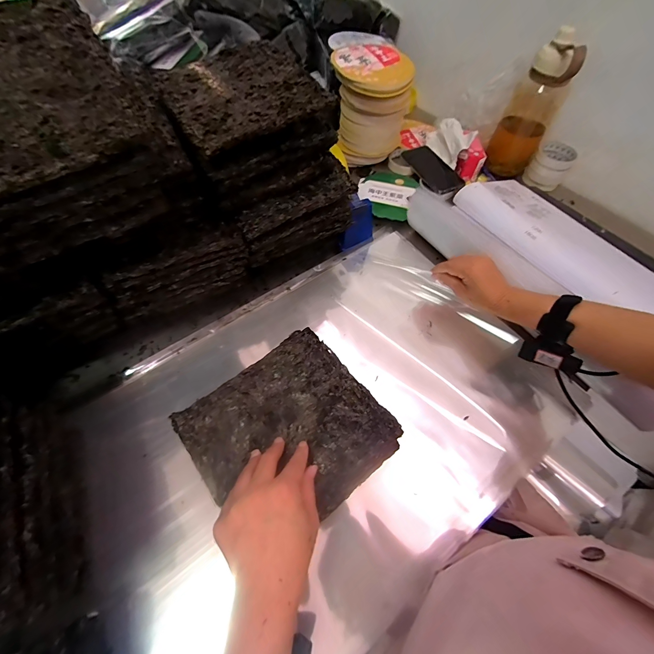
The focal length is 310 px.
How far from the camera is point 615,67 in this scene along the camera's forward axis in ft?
1.540

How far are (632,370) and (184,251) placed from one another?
53.9 centimetres

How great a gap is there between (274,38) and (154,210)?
682mm

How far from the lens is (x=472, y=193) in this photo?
0.626 metres

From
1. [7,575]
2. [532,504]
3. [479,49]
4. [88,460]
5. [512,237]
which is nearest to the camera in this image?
[7,575]

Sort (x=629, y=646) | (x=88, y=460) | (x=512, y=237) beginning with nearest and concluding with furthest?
(x=629, y=646)
(x=88, y=460)
(x=512, y=237)

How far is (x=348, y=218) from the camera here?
48.3 cm

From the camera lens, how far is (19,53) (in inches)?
10.66

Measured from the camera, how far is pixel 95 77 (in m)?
0.273

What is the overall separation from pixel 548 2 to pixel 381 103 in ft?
0.964

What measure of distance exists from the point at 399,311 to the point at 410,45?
0.830m

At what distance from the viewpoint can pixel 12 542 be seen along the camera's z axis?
23.8 centimetres

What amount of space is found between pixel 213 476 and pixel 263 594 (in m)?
0.130

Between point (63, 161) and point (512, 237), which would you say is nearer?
point (63, 161)

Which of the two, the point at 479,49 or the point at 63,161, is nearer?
the point at 63,161

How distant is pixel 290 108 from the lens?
369mm

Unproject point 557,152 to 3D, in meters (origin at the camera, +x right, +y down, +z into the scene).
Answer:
(0.521, -0.393, 0.694)

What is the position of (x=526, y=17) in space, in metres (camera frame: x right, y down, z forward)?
(0.357, -0.553, 0.549)

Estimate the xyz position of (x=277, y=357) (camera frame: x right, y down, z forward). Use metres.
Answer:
(-0.063, 0.039, 0.393)

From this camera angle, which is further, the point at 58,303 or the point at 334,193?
the point at 334,193

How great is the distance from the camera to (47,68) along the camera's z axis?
27.0 centimetres

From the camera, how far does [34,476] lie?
28.2 centimetres

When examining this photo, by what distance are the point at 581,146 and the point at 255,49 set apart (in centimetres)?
66.2
